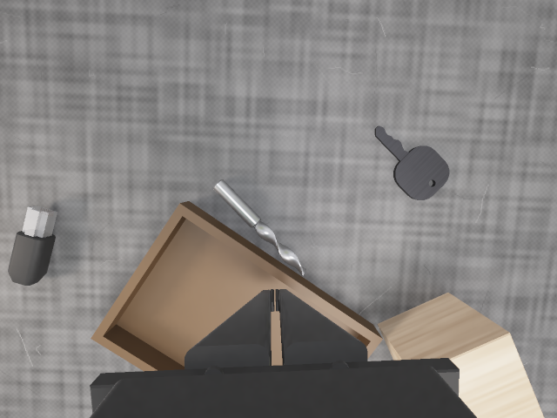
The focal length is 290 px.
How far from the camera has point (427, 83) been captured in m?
0.163

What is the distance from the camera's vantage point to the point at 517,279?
175mm

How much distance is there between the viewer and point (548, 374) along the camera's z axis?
0.182 metres

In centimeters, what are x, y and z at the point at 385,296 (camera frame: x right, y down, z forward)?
(6.6, 5.4, 17.6)

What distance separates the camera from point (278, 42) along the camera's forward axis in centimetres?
16.0

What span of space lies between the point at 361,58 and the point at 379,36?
0.050 ft

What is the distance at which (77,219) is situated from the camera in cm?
16.9

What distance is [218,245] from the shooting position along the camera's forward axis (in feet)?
0.552

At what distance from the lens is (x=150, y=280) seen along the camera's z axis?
0.170 meters

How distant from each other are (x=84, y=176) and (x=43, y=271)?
60 mm

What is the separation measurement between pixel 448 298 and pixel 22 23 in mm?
288

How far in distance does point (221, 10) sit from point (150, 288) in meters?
0.164

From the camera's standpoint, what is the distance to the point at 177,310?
17.2 cm

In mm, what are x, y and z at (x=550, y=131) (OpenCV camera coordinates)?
(158, -45, 166)

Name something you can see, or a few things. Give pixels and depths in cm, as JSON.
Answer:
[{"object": "key", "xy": [415, 167], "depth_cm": 16.5}, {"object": "plug", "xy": [33, 246], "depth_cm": 15.7}, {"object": "block", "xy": [471, 350], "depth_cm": 13.0}, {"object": "tray", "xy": [204, 293], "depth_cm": 17.1}]
